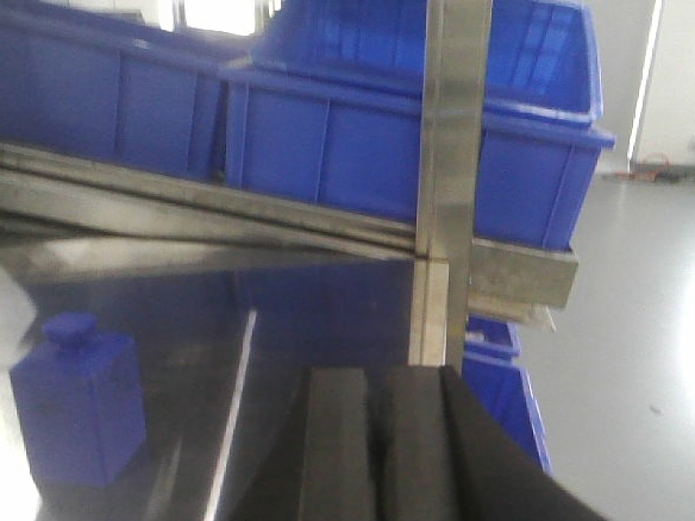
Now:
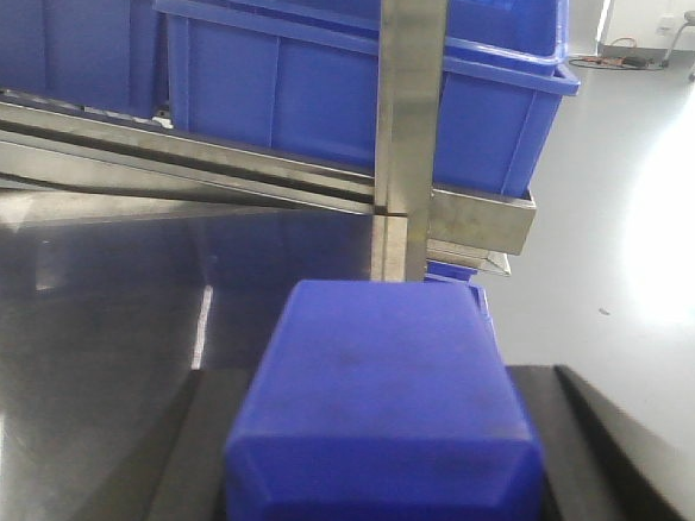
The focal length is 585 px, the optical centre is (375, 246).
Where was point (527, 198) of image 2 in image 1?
[569, 251]
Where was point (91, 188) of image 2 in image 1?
[147, 238]
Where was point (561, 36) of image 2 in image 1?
[595, 98]
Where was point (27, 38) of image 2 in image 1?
[103, 108]
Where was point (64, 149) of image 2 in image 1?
[126, 201]
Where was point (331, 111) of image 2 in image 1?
[375, 168]
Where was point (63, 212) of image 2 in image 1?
[120, 256]
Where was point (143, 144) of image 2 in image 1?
[198, 198]
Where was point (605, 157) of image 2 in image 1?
[645, 262]
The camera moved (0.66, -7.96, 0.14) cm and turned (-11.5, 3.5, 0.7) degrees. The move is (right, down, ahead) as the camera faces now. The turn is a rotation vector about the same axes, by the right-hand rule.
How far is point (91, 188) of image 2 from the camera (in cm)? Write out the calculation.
In image 1: (147, 238)
Lens distortion: small
With the camera's turn undone = (147, 238) rotated by (11.5, -3.5, -0.7) degrees = (98, 120)
Shift in y = 120 - 188 = -68 px
Pixels from centre = 120 - 246 = -126 px
Depth = (focal length · move down - pixels from centre · move ahead) / shift = (585 · (-7.96) - (-126) · 0.14) / (-68) = (-4656.6 - (-17.64)) / (-68) = -4638.96 / (-68) = 68.2 cm
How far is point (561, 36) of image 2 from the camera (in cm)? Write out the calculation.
In image 1: (595, 98)
Lens distortion: small
With the camera's turn undone = (595, 98) rotated by (11.5, -3.5, -0.7) degrees = (567, -33)
Shift in y = -33 - 36 = -69 px
Pixels from centre = -33 - 246 = -279 px
Depth = (focal length · move down - pixels from centre · move ahead) / shift = (585 · (-7.96) - (-279) · 0.14) / (-69) = (-4656.6 - (-39.06)) / (-69) = -4617.54 / (-69) = 66.9 cm
